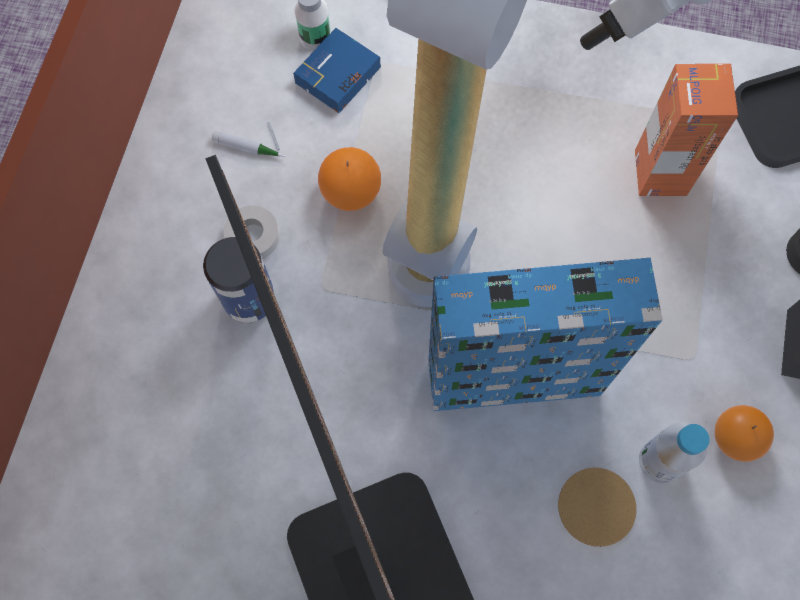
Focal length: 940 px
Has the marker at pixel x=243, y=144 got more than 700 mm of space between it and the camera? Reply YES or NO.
YES
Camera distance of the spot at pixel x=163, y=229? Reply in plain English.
The spot at pixel x=163, y=229 sits about 1200 mm away.
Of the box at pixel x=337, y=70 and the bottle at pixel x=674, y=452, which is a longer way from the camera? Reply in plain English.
The box is the farther one.
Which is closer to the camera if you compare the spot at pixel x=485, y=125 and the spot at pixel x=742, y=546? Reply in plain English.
The spot at pixel x=742, y=546.
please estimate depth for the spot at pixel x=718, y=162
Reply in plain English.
The depth is 1222 mm.
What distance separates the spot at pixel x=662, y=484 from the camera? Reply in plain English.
About 1087 mm from the camera.
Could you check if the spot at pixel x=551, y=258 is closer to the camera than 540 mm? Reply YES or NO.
NO
